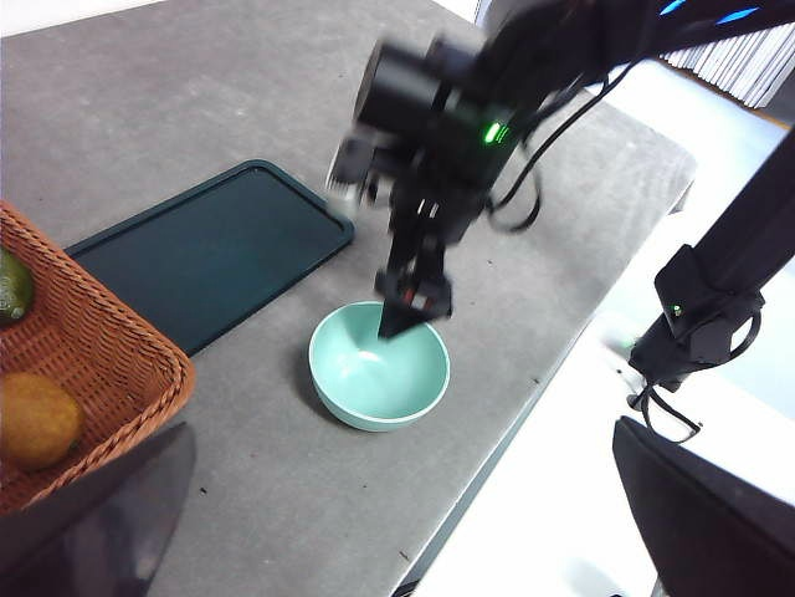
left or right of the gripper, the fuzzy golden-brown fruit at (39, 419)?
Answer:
left
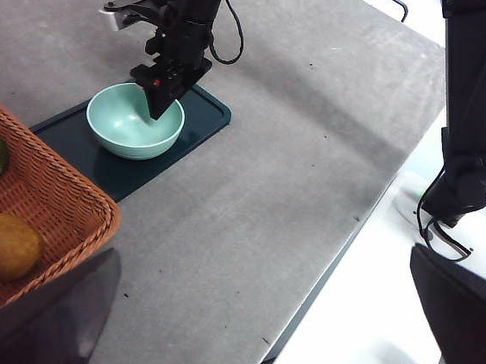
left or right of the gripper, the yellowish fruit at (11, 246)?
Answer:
left
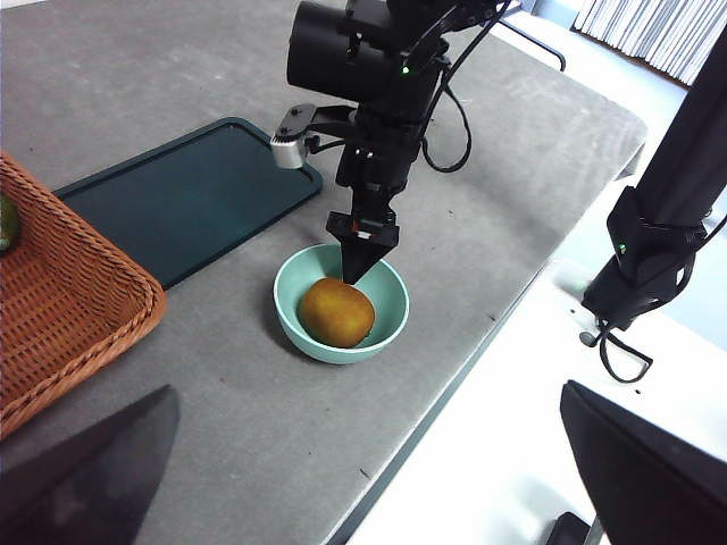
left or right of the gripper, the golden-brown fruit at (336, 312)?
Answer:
left
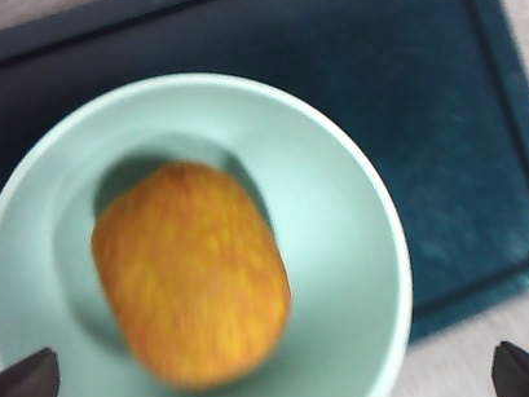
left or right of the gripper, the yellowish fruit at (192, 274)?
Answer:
left
